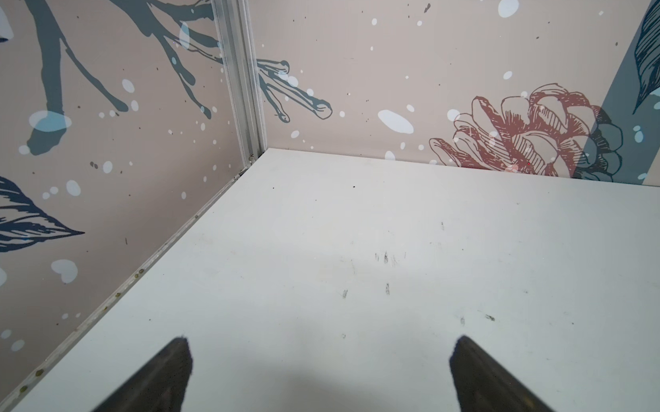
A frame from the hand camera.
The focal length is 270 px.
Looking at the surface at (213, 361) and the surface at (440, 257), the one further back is the surface at (440, 257).
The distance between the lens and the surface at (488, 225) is 12.8in.
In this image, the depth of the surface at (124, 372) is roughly 7.7in.
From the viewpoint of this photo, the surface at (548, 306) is 9.5in away.
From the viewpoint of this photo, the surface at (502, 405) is 2.8in away.
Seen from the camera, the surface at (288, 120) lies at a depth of 20.0in.
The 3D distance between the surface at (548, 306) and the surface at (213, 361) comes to 11.0in.
